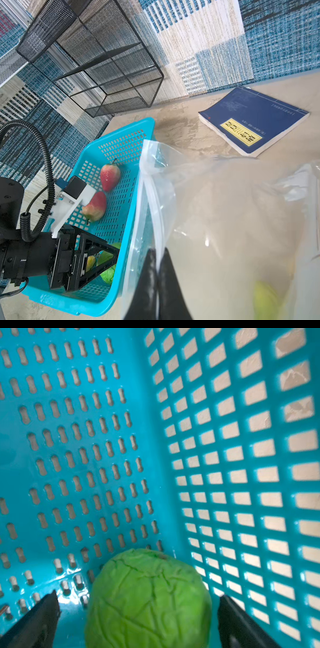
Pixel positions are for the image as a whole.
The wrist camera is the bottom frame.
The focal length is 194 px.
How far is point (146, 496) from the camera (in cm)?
14.5
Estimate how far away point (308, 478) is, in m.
0.072
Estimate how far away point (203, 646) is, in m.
0.083
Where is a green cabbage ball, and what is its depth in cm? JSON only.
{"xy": [147, 613], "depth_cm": 8.3}
